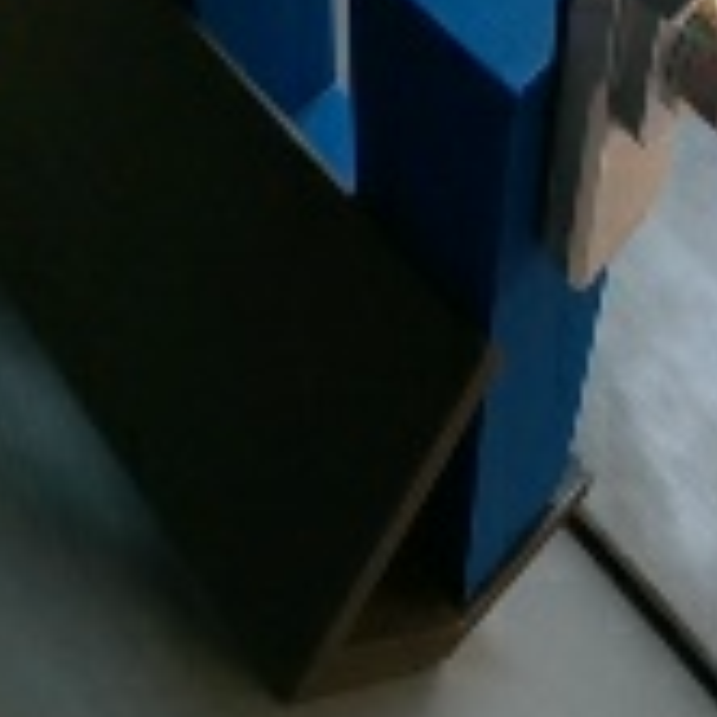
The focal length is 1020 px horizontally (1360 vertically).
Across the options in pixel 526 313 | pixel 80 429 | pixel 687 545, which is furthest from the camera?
pixel 687 545

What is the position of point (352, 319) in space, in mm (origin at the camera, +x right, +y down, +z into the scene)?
(-1, -4, 149)

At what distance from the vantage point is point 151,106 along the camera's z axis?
170mm

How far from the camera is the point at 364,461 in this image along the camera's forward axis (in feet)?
0.478

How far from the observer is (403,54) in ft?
0.419

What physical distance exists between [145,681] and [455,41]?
7.1 centimetres

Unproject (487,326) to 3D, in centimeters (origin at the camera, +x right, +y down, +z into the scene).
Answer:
(1.8, -0.3, 13.9)

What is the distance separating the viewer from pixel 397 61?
0.129 meters

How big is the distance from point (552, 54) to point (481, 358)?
0.035 metres

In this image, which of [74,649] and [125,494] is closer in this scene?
[74,649]

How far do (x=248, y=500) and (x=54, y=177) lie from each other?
59 mm

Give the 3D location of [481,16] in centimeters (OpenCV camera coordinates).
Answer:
(1.5, -3.1, 12.1)

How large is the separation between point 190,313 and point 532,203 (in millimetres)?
60

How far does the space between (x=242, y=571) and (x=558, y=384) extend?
57 mm

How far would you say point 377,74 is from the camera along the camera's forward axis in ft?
0.437

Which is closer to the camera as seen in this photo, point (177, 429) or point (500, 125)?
point (500, 125)

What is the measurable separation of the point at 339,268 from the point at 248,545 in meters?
0.034

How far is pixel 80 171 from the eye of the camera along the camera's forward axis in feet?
0.578

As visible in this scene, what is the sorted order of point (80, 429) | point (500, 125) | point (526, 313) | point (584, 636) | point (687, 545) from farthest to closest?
point (687, 545) → point (584, 636) → point (80, 429) → point (526, 313) → point (500, 125)

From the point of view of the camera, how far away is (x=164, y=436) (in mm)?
163

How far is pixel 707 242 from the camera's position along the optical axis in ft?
1.433

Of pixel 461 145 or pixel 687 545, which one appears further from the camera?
pixel 687 545

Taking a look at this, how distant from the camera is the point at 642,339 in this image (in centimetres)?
40.6
